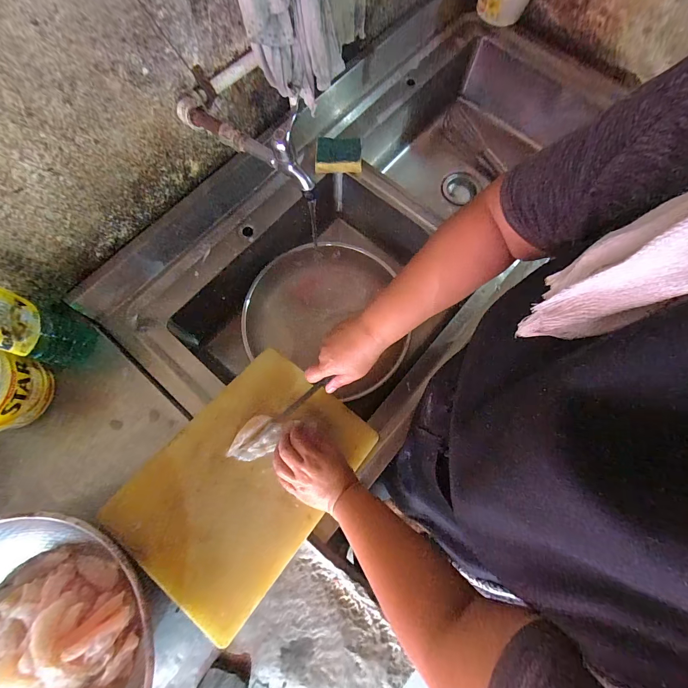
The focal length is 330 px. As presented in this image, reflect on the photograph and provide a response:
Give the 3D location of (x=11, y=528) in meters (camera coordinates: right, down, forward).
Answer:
(-0.454, 0.253, 0.448)

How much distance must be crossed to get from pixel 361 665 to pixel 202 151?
0.882 metres

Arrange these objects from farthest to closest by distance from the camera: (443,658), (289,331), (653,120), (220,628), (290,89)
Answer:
1. (289,331)
2. (290,89)
3. (220,628)
4. (443,658)
5. (653,120)

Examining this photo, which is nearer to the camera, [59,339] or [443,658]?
[443,658]

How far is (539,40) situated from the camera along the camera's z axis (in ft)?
2.687

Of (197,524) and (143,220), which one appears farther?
(143,220)

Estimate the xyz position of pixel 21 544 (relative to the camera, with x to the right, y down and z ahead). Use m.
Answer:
(-0.443, 0.276, 0.450)

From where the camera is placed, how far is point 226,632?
1.456ft

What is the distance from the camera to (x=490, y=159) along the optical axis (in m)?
0.967

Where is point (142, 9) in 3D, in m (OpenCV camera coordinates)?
(-0.255, -0.422, 0.414)

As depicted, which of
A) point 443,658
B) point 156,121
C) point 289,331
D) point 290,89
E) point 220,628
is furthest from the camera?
point 289,331

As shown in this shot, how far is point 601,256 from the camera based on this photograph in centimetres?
17.1

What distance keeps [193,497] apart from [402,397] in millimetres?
372

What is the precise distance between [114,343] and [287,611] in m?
0.527

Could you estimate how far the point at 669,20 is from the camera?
76.5 cm

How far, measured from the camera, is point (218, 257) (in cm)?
66.2

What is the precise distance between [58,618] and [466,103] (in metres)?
1.402

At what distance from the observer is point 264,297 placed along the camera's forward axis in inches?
29.51

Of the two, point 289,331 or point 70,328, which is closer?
point 70,328

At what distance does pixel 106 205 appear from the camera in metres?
0.542

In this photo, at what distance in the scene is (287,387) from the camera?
0.587 m

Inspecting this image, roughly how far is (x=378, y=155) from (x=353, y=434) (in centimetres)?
81.8

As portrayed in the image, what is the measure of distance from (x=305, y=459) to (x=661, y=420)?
1.357 ft
